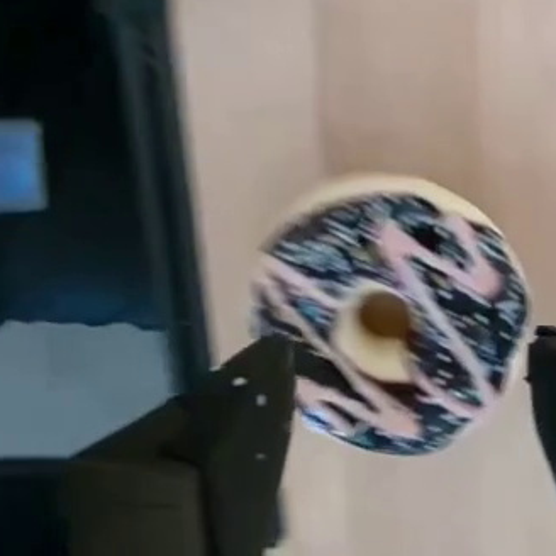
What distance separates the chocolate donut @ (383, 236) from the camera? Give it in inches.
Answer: The camera is 5.8 inches from the chocolate donut @ (383, 236).
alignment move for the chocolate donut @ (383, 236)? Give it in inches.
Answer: Go 0.2 inches left and 0.3 inches up.
